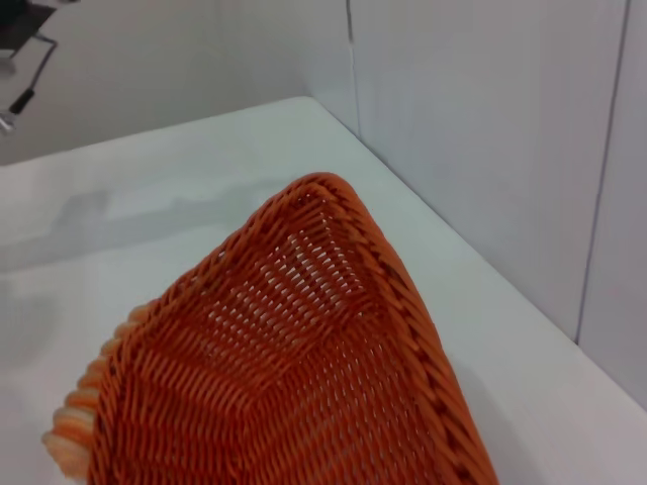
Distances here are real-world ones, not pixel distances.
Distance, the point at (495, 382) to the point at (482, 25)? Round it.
10 inches
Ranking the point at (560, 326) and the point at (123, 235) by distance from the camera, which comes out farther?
the point at (123, 235)
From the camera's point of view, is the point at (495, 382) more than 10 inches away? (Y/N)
Y
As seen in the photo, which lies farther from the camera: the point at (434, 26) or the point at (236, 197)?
the point at (236, 197)
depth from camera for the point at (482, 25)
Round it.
18 inches
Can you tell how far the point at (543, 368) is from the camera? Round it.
18 inches
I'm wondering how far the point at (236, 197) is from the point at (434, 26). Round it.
11 inches
